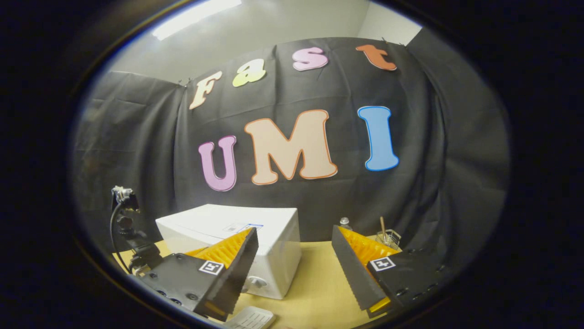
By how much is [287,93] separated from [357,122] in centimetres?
34.5

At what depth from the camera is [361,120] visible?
51.0cm

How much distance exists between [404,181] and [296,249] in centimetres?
50.8

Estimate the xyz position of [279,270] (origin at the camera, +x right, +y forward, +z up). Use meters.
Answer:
(-0.030, 0.246, -0.261)

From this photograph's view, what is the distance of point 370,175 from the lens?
0.51 meters

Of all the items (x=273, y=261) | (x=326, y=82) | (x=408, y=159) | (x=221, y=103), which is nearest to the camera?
(x=273, y=261)

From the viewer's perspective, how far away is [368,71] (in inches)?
19.18

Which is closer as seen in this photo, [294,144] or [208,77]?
[294,144]

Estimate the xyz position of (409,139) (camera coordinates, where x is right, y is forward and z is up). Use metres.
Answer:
(0.484, 0.456, 0.135)

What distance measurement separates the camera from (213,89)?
28.54 inches

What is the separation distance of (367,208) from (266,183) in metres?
0.45

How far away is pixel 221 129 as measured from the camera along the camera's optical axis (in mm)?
683

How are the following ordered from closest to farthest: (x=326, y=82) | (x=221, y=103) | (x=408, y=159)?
(x=408, y=159) → (x=326, y=82) → (x=221, y=103)

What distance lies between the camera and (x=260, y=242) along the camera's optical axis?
253mm

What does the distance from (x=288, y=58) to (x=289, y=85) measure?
10.04 inches

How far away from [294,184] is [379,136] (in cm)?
41.2

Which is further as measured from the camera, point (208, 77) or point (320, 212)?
point (208, 77)

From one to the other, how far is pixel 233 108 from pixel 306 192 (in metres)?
0.60

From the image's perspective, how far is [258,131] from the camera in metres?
0.62

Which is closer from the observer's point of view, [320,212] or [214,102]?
[320,212]

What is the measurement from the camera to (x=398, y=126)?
468 mm

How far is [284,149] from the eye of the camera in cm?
59.2

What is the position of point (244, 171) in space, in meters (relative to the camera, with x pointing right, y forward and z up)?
(-0.226, 0.644, -0.021)
